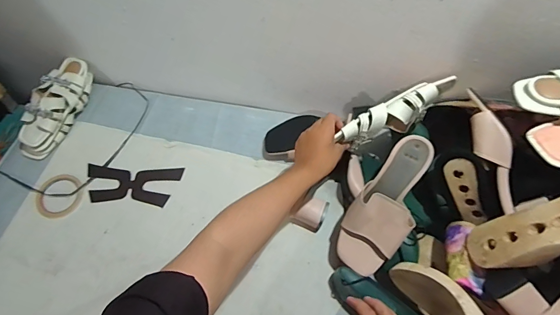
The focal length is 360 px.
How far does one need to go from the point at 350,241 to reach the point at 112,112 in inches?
24.14

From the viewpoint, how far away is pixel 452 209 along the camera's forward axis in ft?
1.974

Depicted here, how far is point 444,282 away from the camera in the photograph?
0.534 m

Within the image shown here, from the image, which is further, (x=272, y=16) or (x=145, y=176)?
(x=145, y=176)

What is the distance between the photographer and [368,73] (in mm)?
713

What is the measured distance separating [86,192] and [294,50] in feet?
1.721

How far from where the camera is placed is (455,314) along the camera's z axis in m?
0.526

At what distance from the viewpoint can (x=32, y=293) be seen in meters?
0.601

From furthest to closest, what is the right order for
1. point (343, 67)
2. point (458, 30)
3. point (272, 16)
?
point (343, 67)
point (272, 16)
point (458, 30)

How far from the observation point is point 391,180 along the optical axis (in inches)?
23.86

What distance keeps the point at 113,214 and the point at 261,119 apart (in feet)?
1.285

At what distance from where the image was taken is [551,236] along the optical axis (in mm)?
479

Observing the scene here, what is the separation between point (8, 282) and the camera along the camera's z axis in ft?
1.982

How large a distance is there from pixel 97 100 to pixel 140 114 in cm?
12.1

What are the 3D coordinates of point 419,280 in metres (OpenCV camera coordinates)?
(0.208, 0.186, 0.567)

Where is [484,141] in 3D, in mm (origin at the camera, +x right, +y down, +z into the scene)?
(298, -24, 549)

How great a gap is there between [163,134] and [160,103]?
0.293 ft

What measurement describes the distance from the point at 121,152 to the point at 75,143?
11.0cm

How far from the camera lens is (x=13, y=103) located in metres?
1.050

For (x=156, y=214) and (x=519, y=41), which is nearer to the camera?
(x=519, y=41)

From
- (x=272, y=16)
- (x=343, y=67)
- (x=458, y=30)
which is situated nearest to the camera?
(x=458, y=30)

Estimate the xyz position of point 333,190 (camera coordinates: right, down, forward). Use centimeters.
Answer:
(10.5, 6.6, 73.6)

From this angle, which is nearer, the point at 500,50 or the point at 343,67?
the point at 500,50
